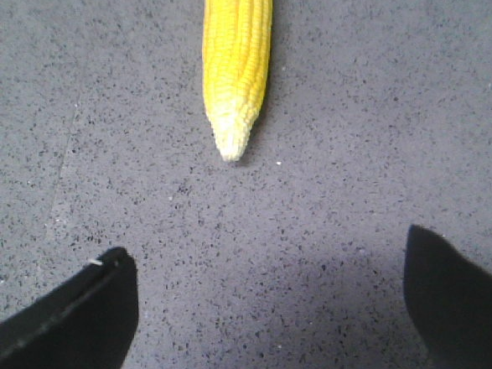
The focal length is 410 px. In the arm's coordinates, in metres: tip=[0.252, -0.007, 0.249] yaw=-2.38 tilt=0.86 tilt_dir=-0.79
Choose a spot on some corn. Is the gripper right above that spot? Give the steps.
Corn: pixel (237, 27)
Spot straight below the gripper: (281, 331)
Gap right in the picture ~ -0.024 m
Gap up in the picture ~ 0.189 m
Picture right, in the arm's axes = (cos(yaw), sin(yaw)) = (cos(-2.38), sin(-2.38)) = (-0.724, -0.690)
Picture up, in the arm's axes = (-sin(yaw), cos(yaw)) = (0.690, -0.724)
Move = gap right * picture right + gap up * picture up = -0.024 * (-0.724, -0.690) + 0.189 * (0.690, -0.724) = (0.148, -0.120) m
Target = tip + move = (0.252, -0.007) + (0.148, -0.120) = (0.400, -0.127) m
Distance to move = sqrt(0.148**2 + (-0.120)**2) = 0.191 m
Lined up (within 0.02 m)? 0.191 >= 0.02, so no
